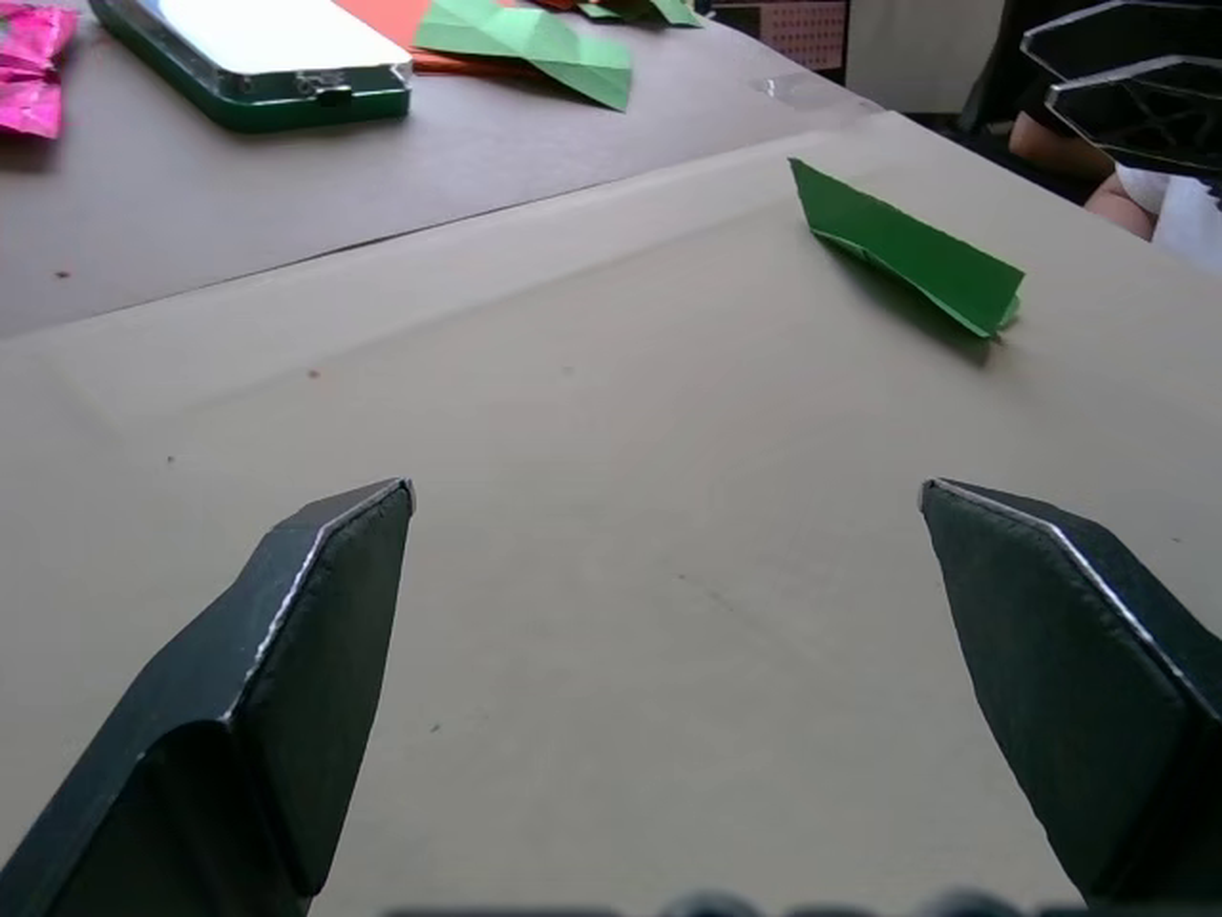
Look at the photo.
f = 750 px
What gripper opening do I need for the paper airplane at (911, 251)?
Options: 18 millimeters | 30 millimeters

30 millimeters

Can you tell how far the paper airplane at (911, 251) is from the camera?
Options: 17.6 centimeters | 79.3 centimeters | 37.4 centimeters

37.4 centimeters

